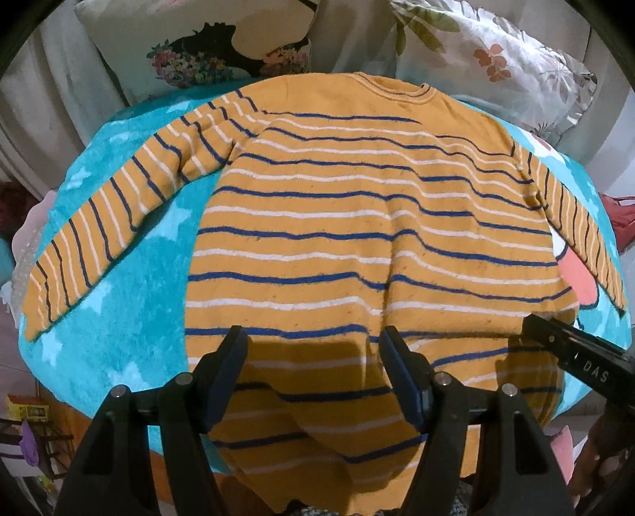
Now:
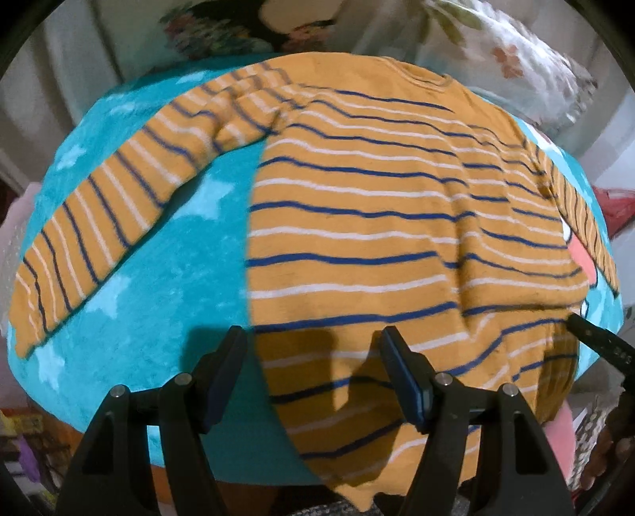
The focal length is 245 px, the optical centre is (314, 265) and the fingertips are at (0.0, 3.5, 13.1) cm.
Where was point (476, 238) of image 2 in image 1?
[409, 258]
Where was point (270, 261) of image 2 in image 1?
[202, 277]
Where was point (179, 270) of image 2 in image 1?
[144, 281]
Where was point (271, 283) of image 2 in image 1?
[201, 295]
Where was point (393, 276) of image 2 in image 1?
[303, 295]
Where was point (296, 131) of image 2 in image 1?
[244, 161]
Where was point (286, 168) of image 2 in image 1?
[229, 196]
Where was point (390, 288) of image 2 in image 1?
[297, 306]
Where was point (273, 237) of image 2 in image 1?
[208, 258]
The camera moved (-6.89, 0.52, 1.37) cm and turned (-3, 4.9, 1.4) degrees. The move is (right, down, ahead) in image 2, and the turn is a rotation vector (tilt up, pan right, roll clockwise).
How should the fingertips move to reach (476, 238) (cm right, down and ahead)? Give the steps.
Same point in image 1: (409, 258)
Lens distortion: too large to triangulate
Depth by eye ≈ 15.6 cm
Right of the camera ≈ 12.3 cm
Down from the camera ≈ -2.1 cm
Offset = (right, down, depth) − fingertips = (12.3, -2.1, 15.6) − (0.0, 3.5, 13.1) = (12.3, -5.6, 2.5) cm
Between the fingers? no
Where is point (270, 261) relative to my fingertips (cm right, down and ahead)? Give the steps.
Same point in image 1: (202, 277)
Lens distortion: too large to triangulate
Depth by eye ≈ 14.5 cm
Right of the camera = (x − centre x) × depth / focal length = (270 − 314) × 14.5 / 245 = -2.6 cm
Down from the camera = (y − centre y) × depth / focal length = (261 − 265) × 14.5 / 245 = -0.2 cm
Offset = (right, down, depth) − fingertips = (-2.6, -0.2, 14.5) − (0.0, 3.5, 13.1) = (-2.6, -3.7, 1.4) cm
Between the fingers? no
